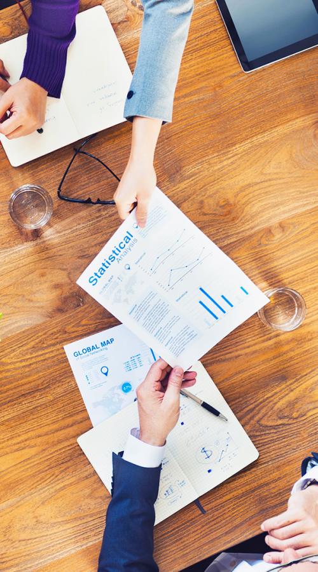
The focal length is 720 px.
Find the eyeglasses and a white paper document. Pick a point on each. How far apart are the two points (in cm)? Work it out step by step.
Eyeglasses: at (67, 169), depth ≈ 133.7 cm
White paper document: at (170, 283), depth ≈ 128.2 cm
Difference across the image ≈ 28.4 cm
Depth difference = 133.7 - 128.2 = 5.5 cm
Distance = sqrt(difference across the image^2 + depth difference^2) = sqrt(28.4^2 + 5.5^2) = 28.9 cm
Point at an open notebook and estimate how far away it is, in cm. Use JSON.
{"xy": [184, 448], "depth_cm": 131.7}
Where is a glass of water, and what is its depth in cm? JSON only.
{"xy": [283, 309], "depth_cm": 134.3}
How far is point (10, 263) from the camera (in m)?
1.338
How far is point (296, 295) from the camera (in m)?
1.342
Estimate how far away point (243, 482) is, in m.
1.317
